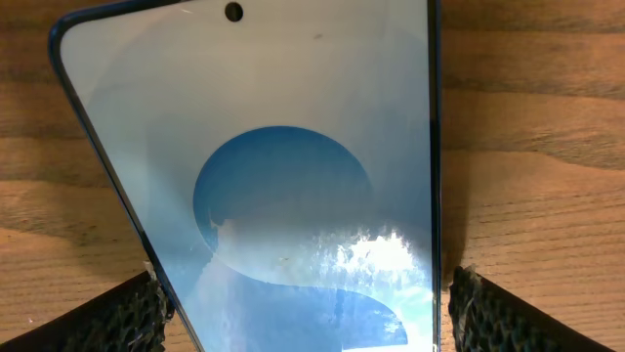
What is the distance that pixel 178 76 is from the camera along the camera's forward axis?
2.73 inches

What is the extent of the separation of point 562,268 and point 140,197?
12.7cm

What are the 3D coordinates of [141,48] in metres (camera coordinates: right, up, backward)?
(-0.037, 0.027, -0.067)

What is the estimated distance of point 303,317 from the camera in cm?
9.8

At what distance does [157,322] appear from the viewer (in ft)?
0.316

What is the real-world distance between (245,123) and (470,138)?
0.183ft

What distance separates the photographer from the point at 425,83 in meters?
0.073

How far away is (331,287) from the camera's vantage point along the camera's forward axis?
9.4cm

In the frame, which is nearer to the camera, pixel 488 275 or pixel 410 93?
pixel 410 93

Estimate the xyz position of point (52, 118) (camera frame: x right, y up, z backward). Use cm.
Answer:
(-6.2, 1.4, -7.4)

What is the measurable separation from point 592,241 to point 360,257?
0.235 feet

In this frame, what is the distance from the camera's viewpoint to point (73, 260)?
0.092 metres

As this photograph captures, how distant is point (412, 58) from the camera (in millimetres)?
70

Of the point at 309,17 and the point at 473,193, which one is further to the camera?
the point at 473,193

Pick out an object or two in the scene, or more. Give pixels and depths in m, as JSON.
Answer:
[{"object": "phone", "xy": [292, 147], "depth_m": 0.077}]

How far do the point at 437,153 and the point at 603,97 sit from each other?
41 millimetres

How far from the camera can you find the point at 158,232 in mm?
86
